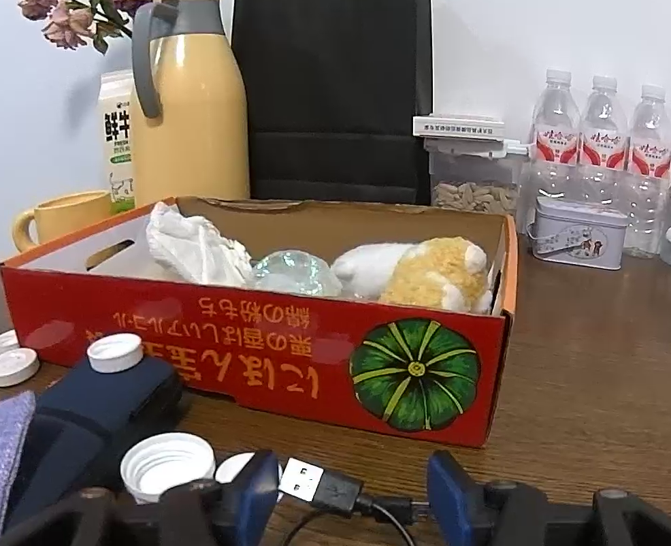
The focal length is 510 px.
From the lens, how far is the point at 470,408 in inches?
8.44

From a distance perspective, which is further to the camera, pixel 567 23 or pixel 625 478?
pixel 567 23

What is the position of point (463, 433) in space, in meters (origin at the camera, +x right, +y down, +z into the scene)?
(0.059, 0.073, 0.220)

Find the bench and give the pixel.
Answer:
(658,429)

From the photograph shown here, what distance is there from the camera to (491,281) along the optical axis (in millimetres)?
322

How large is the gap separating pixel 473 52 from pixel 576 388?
1.630 feet

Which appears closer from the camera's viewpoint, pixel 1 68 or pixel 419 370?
pixel 419 370

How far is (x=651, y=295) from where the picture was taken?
432mm

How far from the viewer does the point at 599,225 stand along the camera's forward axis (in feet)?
1.629

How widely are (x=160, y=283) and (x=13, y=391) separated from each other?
13.9cm

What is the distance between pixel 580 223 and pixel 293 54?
39.2 centimetres

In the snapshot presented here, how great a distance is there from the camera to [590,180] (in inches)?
21.99

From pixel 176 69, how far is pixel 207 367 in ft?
1.207

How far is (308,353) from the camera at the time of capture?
232 mm

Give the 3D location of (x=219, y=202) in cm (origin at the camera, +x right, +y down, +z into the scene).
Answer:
(-11.1, -6.9, 47.7)

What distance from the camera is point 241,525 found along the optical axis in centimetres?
8.4

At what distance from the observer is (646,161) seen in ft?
1.712

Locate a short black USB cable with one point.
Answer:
(324, 491)

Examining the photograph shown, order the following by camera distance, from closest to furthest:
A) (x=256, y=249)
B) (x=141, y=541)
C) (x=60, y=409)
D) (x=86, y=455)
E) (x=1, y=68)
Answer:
(x=141, y=541)
(x=86, y=455)
(x=60, y=409)
(x=256, y=249)
(x=1, y=68)
